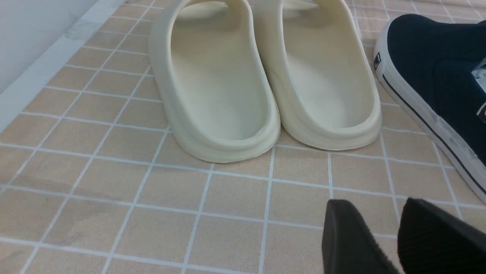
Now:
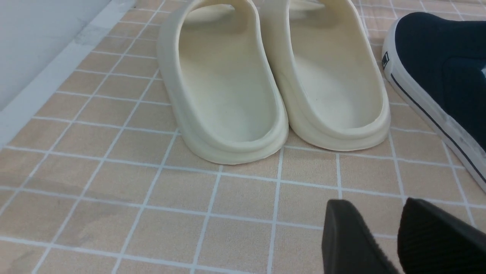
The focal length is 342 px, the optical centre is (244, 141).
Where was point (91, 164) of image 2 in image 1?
[80, 162]
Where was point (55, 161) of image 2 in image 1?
[43, 158]
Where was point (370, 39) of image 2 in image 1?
[363, 39]
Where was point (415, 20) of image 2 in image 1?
[407, 22]
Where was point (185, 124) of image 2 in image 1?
[177, 121]
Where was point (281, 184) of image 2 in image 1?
[273, 183]
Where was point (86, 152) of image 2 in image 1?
[75, 149]
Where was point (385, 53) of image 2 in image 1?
[377, 54]
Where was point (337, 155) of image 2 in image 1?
[328, 154]
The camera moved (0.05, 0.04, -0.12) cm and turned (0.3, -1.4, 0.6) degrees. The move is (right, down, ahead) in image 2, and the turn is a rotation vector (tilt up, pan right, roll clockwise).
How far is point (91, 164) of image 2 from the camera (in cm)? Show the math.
Match in image 1: (80, 162)
Lens distortion: small
Corrected for the turn = (80, 162) rotated by (-0.3, 1.4, -0.6) degrees = (90, 165)
Disparity in x = 90 - 91 = -1 px, too small to triangulate
Depth: about 27.8 cm
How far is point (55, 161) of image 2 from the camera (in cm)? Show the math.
Match in image 1: (43, 158)
Lens distortion: small
Corrected for the turn = (43, 158) rotated by (-0.3, 1.4, -0.6) degrees = (54, 162)
Disparity in x = 54 - 55 = -1 px, too small to triangulate
Depth: about 28.0 cm
